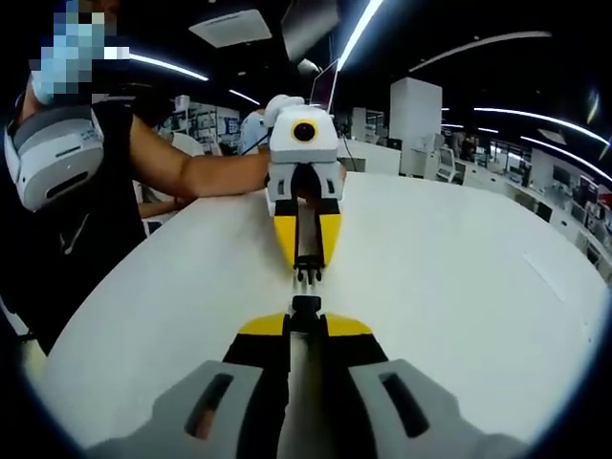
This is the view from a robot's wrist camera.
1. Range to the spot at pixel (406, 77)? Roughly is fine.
319 cm
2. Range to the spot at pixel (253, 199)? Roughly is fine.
37 cm
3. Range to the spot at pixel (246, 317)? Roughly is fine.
13 cm
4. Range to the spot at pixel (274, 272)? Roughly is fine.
18 cm
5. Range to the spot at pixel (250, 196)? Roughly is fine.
38 cm
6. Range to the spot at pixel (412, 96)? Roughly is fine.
337 cm
